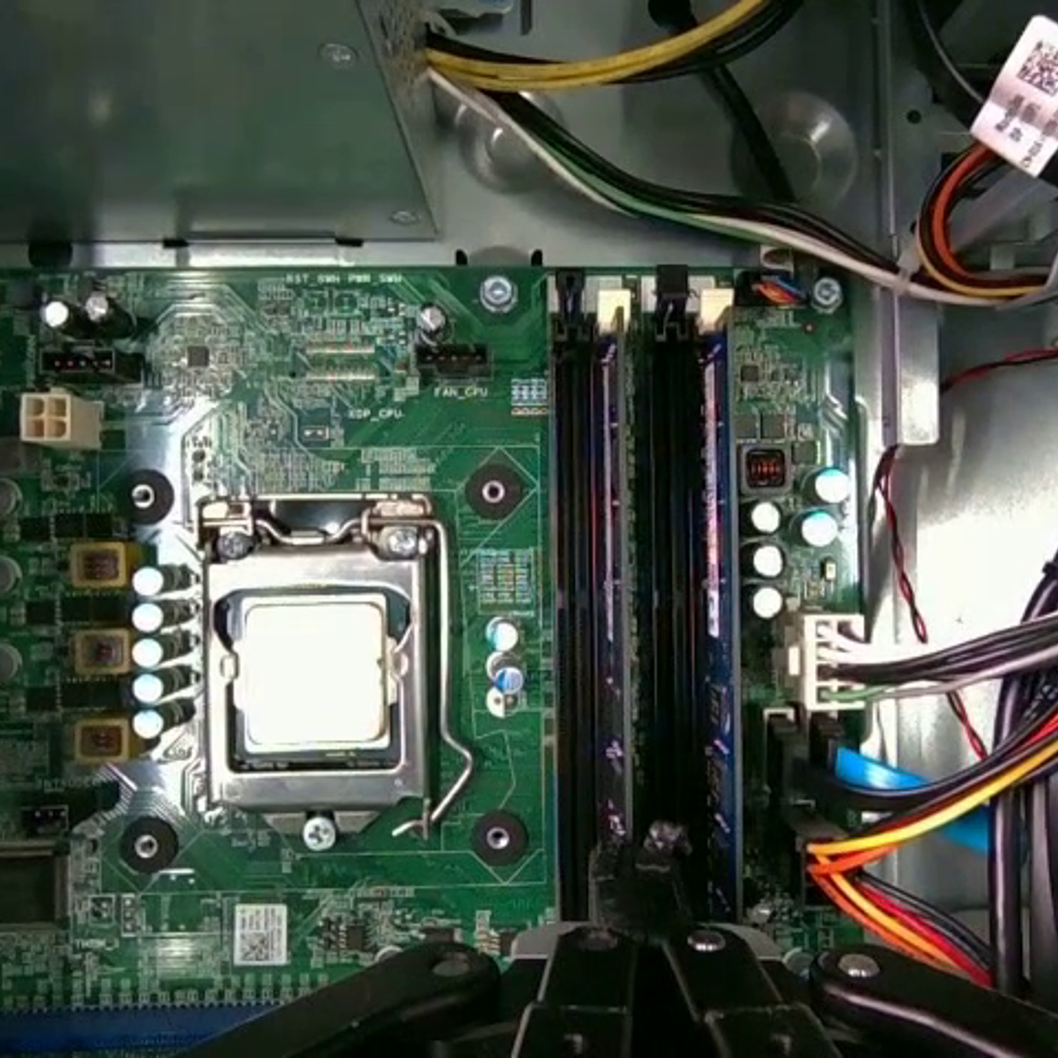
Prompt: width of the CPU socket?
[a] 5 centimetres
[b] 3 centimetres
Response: a

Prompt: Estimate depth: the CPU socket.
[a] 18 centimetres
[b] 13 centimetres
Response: a

